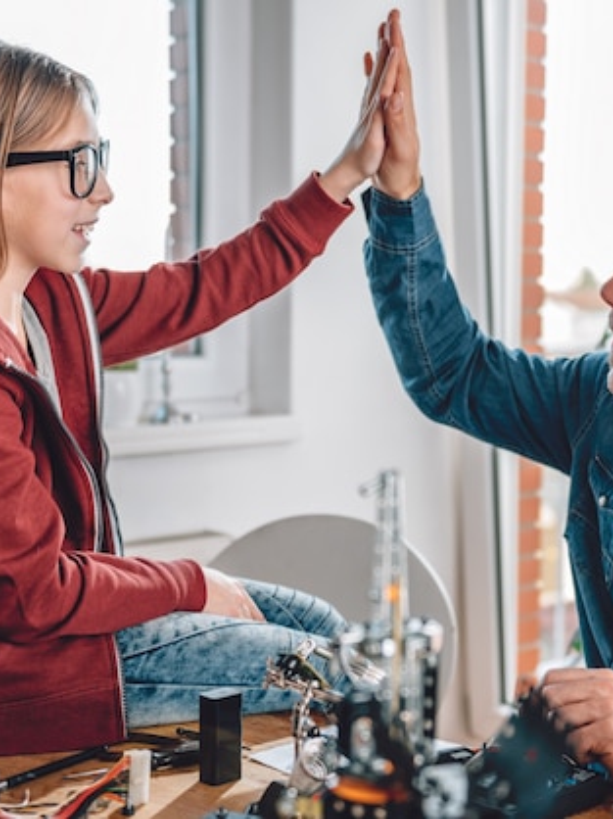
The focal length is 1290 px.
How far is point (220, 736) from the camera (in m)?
1.167
